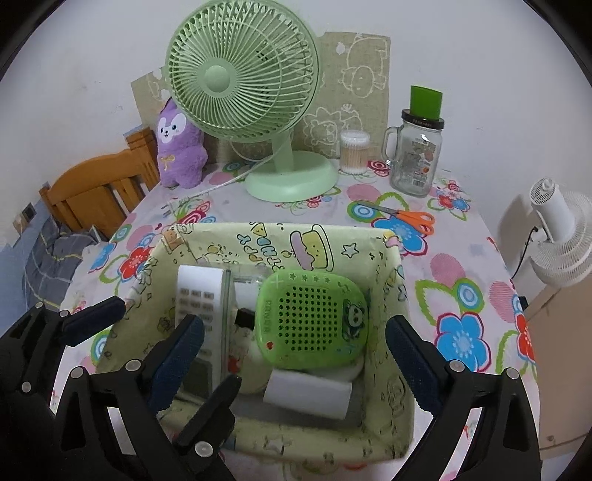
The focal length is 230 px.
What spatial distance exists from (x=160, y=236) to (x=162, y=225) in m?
0.031

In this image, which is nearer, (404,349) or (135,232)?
(404,349)

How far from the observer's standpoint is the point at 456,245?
266 millimetres

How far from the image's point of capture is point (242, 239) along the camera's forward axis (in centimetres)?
18.3

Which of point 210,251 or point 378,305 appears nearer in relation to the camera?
point 378,305

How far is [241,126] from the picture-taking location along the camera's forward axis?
0.252 metres

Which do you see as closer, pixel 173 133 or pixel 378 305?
pixel 378 305

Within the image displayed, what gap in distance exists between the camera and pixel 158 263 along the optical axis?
170 millimetres

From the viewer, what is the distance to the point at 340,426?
0.457 ft

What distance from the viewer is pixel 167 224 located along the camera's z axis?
0.359 meters

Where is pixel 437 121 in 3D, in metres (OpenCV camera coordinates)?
(0.213, -0.196, 0.248)

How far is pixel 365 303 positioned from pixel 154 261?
0.181 meters

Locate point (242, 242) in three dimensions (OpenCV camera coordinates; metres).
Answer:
(-0.043, -0.009, 0.185)

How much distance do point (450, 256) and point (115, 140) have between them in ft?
2.764

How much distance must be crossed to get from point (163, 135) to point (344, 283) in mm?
459

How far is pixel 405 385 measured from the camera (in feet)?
0.292

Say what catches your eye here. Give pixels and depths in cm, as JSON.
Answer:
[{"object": "fabric box", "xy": [392, 418], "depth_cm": 8.9}, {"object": "green panda speaker", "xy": [312, 320], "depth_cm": 15.6}]

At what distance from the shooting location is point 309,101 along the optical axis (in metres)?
0.222
